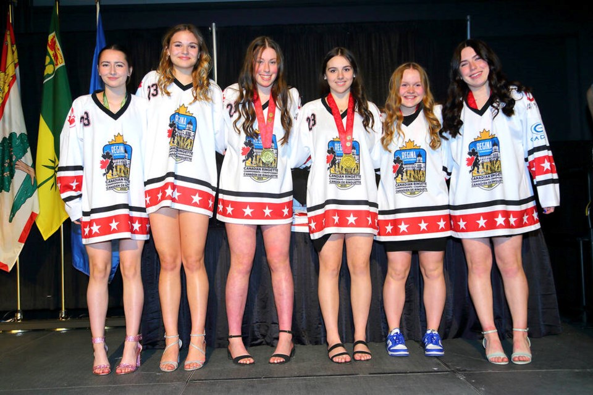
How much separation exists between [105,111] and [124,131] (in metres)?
0.15

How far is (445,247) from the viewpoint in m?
2.90

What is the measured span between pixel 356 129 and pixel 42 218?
279 cm

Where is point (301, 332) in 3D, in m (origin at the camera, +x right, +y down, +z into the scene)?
(0.03, 0.86, 3.24)

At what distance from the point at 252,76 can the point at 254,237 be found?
896 mm

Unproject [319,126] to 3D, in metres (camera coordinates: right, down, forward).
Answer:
(0.13, -0.40, 2.85)

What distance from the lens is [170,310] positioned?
2.77 meters

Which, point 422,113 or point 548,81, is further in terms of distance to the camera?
point 548,81

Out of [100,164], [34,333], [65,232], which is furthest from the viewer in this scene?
[65,232]

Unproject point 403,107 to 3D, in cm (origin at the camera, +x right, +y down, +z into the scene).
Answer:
(62, -52, 295)

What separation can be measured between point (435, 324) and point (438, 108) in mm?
1255

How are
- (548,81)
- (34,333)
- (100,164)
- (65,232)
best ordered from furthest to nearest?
1. (548,81)
2. (65,232)
3. (34,333)
4. (100,164)

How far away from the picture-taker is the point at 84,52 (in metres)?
4.84

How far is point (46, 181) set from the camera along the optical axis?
4172mm

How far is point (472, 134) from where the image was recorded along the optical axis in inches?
110

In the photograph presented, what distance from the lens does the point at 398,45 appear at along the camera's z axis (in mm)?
5266

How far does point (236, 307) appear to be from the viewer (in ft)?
9.40

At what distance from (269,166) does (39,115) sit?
10.0ft

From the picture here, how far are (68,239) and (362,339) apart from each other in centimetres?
304

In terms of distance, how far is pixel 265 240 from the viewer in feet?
9.41

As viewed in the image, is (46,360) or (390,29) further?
(390,29)

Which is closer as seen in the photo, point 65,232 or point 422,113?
point 422,113

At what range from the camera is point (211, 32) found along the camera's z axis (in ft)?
16.7
